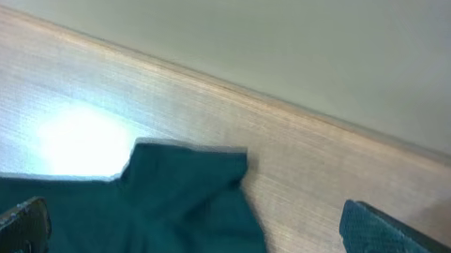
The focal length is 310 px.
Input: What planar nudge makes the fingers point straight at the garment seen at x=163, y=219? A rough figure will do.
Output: Jog 2 inches to the left and 8 inches down.
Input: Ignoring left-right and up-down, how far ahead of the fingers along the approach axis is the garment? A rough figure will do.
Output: Something like 7 inches.
